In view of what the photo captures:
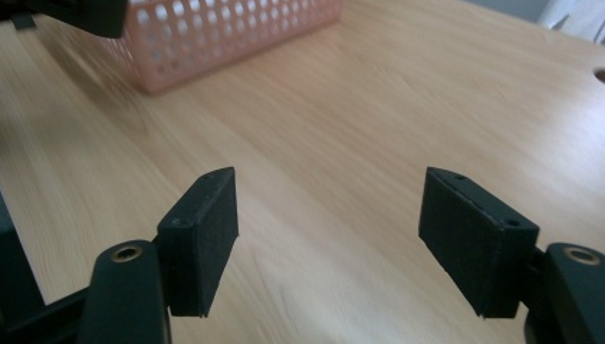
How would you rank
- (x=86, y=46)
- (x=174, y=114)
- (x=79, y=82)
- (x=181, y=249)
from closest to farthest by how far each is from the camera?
(x=181, y=249) < (x=174, y=114) < (x=79, y=82) < (x=86, y=46)

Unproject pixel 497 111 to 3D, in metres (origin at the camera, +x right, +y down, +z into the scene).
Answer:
(0.186, -0.058, 0.295)

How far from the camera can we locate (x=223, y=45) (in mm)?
309

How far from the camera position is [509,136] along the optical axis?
10.73 inches

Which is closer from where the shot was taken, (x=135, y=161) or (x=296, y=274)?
(x=296, y=274)

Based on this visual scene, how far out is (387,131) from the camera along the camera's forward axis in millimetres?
269

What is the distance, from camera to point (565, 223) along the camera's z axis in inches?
8.39

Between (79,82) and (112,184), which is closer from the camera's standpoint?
(112,184)

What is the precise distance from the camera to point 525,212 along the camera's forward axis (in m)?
0.218

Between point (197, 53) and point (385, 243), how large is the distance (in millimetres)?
239

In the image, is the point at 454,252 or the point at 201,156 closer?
the point at 454,252

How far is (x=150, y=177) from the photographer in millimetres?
224

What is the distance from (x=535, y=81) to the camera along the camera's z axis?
13.17 inches

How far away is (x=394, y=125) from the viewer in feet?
0.903

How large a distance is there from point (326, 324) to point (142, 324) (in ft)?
0.439

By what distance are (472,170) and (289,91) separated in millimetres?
175

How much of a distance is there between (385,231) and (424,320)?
0.056 meters

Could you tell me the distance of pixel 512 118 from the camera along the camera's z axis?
0.950 feet

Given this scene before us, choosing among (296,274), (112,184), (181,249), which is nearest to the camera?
(181,249)

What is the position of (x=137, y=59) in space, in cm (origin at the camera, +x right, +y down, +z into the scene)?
(-14.0, -9.5, 26.2)

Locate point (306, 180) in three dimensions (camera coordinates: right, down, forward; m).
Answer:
(0.003, 0.006, 0.229)

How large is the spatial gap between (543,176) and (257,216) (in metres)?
0.223

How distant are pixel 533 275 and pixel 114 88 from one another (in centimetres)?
33.8
